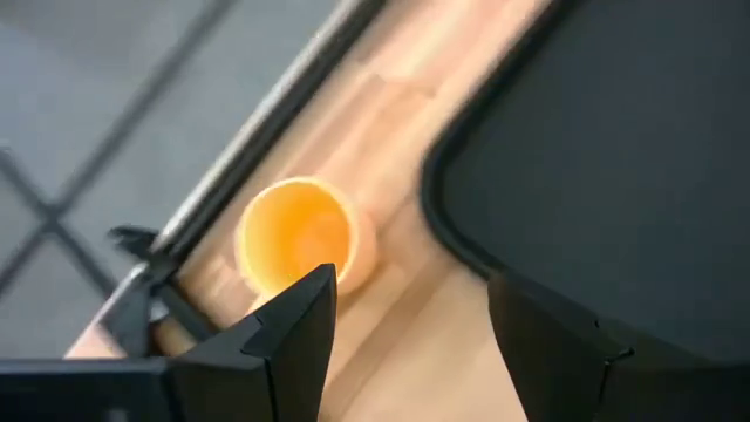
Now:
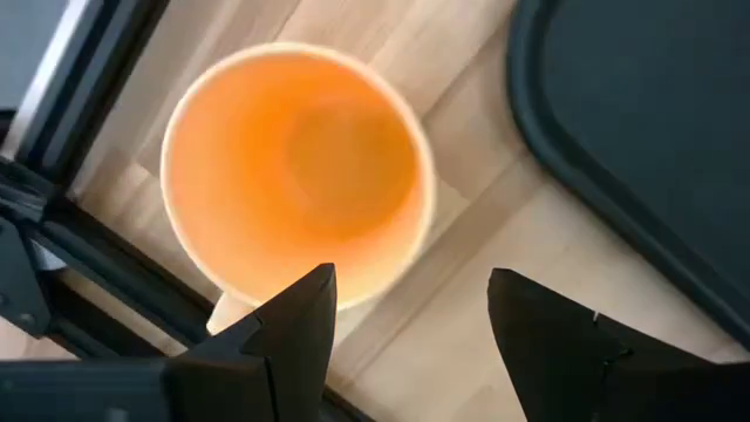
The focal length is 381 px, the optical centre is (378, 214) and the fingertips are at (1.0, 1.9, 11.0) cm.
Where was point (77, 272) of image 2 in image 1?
[171, 320]
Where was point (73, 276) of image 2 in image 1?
[164, 326]
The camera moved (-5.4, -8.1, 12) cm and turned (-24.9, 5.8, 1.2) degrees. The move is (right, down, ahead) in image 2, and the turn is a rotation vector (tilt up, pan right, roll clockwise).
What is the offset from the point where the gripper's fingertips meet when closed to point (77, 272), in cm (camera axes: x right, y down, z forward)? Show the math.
Match in image 1: (171, 320)
Lens distortion: small
Corrected for the turn = (171, 320) rotated by (24.9, -5.8, -1.2) degrees = (125, 157)
Shift in y = 157 - 272 = -115 px
Pixels from centre = 157 - 214 = -57 px
Depth = (focal length · move down - pixels from centre · move ahead) / shift = (381 · (-8.1) - (-57) · 12) / (-115) = (-3086.1 - (-684)) / (-115) = -2402.1 / (-115) = 20.9 cm
Right of the camera ≈ -16.7 cm
Down from the camera ≈ 3.2 cm
From the fingertips = (right, down, depth) - fingertips = (-16.7, 3.2, 20.9) - (1.0, 1.9, 11.0) = (-17.7, 1.3, 9.9) cm
Between the fingers? no
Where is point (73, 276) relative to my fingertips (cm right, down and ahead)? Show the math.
Match in image 1: (164, 326)
Lens distortion: small
Corrected for the turn = (164, 326) rotated by (24.9, -5.8, -1.2) degrees = (119, 163)
Shift in y = 163 - 276 = -113 px
Pixels from centre = 163 - 214 = -51 px
Depth = (focal length · move down - pixels from centre · move ahead) / shift = (381 · (-8.1) - (-51) · 12) / (-113) = (-3086.1 - (-612)) / (-113) = -2474.1 / (-113) = 21.9 cm
Right of the camera ≈ -17.8 cm
Down from the camera ≈ 3.6 cm
From the fingertips = (right, down, depth) - fingertips = (-17.8, 3.6, 21.9) - (1.0, 1.9, 11.0) = (-18.8, 1.7, 10.9) cm
Between the fingers? no
